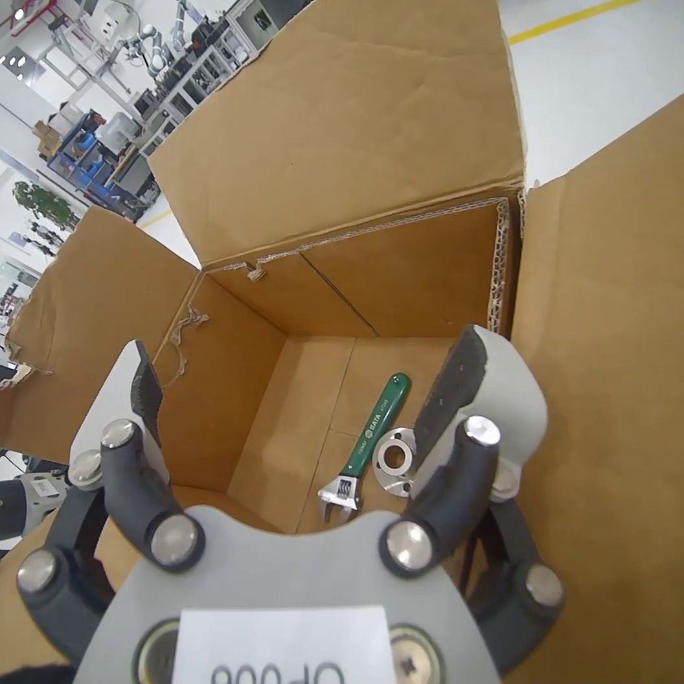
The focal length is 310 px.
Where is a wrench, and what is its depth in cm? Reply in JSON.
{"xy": [374, 432], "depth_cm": 28.7}
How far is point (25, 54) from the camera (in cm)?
446.2
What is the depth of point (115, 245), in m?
0.29
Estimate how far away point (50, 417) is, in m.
0.26
